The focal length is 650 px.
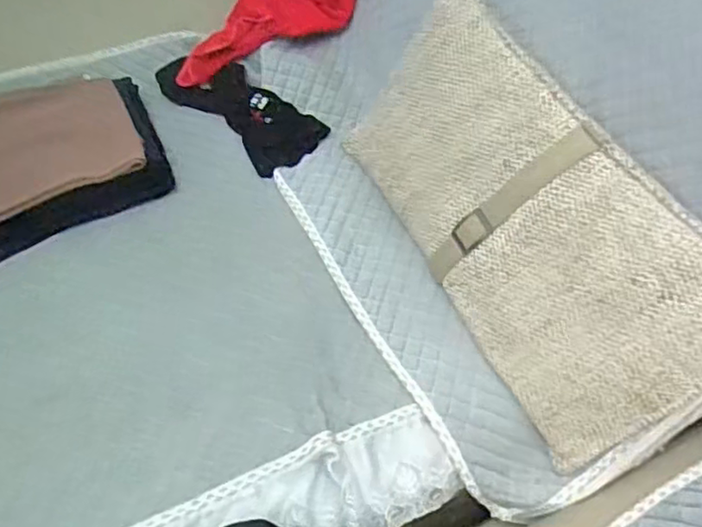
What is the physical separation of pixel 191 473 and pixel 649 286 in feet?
1.781

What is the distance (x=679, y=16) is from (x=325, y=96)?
55.9 cm

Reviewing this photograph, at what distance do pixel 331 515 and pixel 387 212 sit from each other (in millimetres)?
453

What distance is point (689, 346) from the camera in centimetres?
67.5

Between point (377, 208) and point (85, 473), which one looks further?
point (377, 208)

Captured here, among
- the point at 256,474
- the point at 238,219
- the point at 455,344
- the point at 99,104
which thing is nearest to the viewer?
the point at 256,474

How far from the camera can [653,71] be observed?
2.508 feet

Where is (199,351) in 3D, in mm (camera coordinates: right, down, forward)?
(-200, 115, 850)

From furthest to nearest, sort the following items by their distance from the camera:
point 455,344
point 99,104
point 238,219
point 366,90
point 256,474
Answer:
point 99,104 > point 366,90 > point 238,219 > point 455,344 > point 256,474

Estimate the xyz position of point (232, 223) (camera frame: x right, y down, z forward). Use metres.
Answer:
(-0.175, -0.060, 0.958)

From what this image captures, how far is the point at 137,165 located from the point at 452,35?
488 millimetres

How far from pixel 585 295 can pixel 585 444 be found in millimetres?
172

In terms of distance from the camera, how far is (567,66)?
854mm

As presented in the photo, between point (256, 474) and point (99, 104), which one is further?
point (99, 104)

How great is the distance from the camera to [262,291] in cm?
91.1

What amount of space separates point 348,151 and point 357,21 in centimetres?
26.1

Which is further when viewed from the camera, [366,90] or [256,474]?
[366,90]

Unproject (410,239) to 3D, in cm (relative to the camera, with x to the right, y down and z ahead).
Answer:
(8.7, -3.5, 94.2)

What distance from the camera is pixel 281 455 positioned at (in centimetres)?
70.5

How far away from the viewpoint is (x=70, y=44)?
1.658m

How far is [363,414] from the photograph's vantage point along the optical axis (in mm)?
766

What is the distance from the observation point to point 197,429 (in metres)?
0.770

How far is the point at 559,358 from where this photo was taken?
0.735 metres
